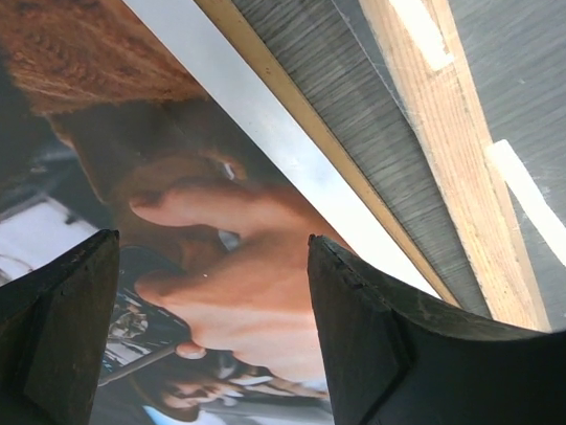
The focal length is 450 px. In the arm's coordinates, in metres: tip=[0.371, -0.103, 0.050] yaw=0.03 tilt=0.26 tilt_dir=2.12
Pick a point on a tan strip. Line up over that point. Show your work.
Tan strip: at (303, 113)
Going straight down, the gripper lands at: (222, 187)
Offset right in the image ≈ 0.027 m
Offset up in the image ≈ 0.033 m
Image right, in the arm's axes = (cos(yaw), sin(yaw)) = (cos(0.03), sin(0.03)) = (1.000, 0.030)
Image up, in the arm's axes = (-sin(yaw), cos(yaw)) = (-0.030, 1.000)
Move = offset right × image right + offset up × image up = 0.027 × (1.000, 0.030) + 0.033 × (-0.030, 1.000) = (0.026, 0.034) m
New position = tip + move = (0.371, -0.103) + (0.026, 0.034) = (0.397, -0.069) m
Length of the move = √(0.026² + 0.034²) = 0.043 m
Lined up to begin with (within 0.02 m)? 0.043 ≥ 0.02, so no
